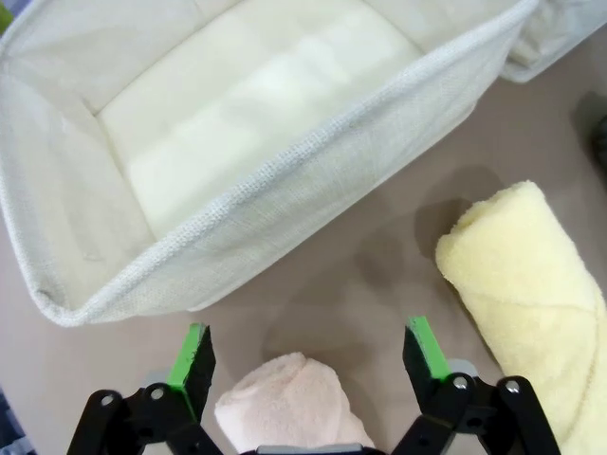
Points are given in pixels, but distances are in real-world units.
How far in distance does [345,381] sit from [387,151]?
161mm

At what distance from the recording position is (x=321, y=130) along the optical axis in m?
0.112

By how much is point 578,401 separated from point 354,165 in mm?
202

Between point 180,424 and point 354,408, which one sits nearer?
point 180,424

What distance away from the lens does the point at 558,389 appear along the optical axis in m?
0.155

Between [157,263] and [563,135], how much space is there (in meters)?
0.309

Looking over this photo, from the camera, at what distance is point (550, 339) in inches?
6.12

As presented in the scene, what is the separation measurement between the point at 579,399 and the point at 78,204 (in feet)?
1.105

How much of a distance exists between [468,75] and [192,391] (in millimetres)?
167

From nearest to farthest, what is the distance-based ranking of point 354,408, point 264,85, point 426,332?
point 426,332
point 354,408
point 264,85

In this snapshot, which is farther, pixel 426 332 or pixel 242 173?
pixel 242 173

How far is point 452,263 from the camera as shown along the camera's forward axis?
0.190m

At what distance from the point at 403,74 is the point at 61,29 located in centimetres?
24.2

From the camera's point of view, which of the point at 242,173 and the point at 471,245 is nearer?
the point at 471,245

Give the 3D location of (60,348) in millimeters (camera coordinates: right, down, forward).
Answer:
(-234, 112, 260)

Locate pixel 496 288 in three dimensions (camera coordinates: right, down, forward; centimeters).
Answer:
(10.9, 3.1, 17.0)

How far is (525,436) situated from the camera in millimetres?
64

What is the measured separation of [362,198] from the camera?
0.790 ft

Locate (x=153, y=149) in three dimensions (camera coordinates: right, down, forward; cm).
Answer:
(-12.4, -6.9, 26.2)

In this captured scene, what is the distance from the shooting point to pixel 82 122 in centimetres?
23.6

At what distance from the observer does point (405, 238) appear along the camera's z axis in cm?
23.4

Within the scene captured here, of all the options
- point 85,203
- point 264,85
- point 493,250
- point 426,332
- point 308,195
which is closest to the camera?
point 426,332

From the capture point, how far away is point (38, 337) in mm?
264
